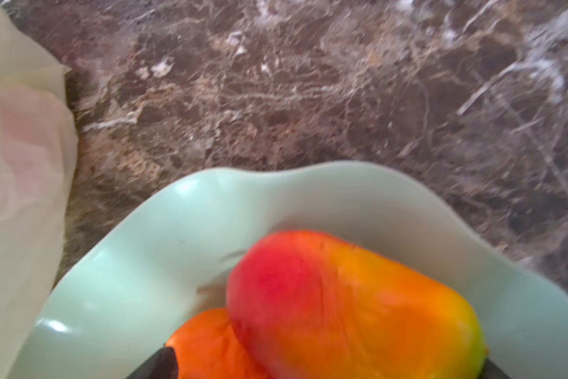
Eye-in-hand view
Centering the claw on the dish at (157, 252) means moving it 2.8 inches left and 0.4 inches up.
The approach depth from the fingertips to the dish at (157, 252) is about 1.5 inches.
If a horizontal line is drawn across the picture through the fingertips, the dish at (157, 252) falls above it.
